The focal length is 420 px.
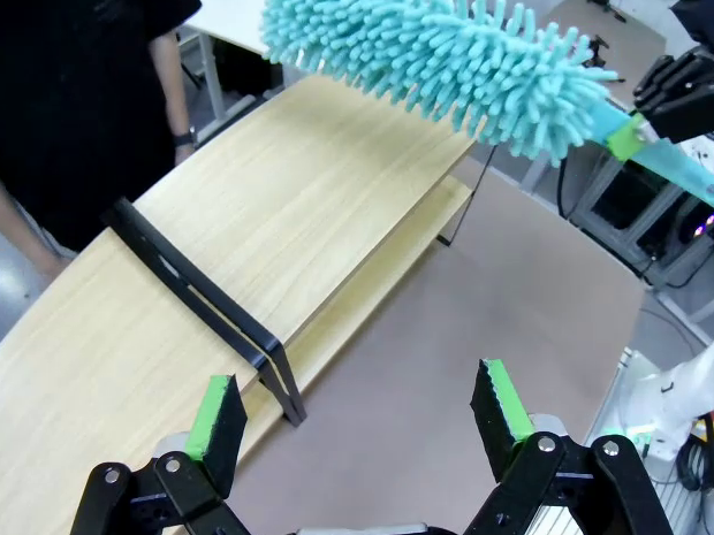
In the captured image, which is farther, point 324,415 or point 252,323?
point 324,415

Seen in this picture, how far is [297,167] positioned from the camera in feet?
1.241

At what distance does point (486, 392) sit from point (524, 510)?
2.12 inches

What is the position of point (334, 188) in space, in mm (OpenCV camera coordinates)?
(-20, -71, 369)

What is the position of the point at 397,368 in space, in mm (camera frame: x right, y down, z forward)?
(64, 159, 640)

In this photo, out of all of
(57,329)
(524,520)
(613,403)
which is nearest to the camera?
(524,520)

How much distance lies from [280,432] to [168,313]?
0.350 metres

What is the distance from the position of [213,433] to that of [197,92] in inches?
98.06

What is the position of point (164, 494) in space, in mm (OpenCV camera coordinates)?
(-49, 57, 87)

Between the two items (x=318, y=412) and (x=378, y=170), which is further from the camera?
(x=318, y=412)

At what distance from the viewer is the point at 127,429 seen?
25.6cm

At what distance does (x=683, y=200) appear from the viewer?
1711mm

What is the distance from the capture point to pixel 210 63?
169.6 centimetres

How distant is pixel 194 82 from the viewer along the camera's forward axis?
2144 millimetres

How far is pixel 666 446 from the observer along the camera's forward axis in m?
0.660

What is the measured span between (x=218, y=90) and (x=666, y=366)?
8.423 ft

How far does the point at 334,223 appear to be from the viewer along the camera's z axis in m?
0.351

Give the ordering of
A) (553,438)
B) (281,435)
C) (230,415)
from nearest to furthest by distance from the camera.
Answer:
(553,438) → (230,415) → (281,435)

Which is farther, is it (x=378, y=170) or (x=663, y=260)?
(x=663, y=260)

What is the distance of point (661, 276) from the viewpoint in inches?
63.19

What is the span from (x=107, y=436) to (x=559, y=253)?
0.791 meters

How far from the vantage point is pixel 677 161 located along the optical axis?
0.245 meters

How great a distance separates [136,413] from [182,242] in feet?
0.481
